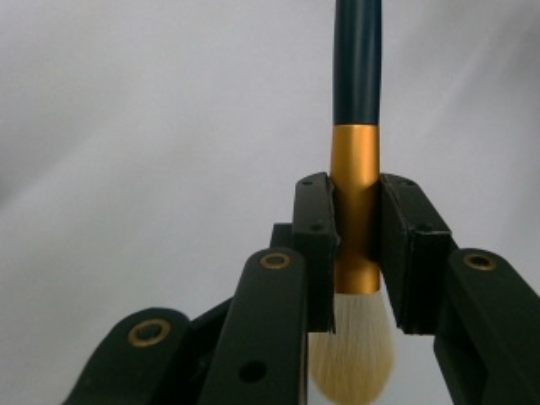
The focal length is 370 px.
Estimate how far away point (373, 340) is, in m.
0.09
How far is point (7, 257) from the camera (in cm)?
15.0
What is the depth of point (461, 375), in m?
0.07
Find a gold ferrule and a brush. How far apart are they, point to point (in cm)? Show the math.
Gold ferrule: at (355, 139), depth ≈ 8.4 cm
Brush: at (350, 351), depth ≈ 8.8 cm
Difference in the image plane ≈ 5.0 cm
Depth difference = 8.8 − 8.4 = 0.4 cm
Straight-line distance = √(difference in the image plane² + depth difference²) = √(5.0² + 0.4²) = 5.0 cm
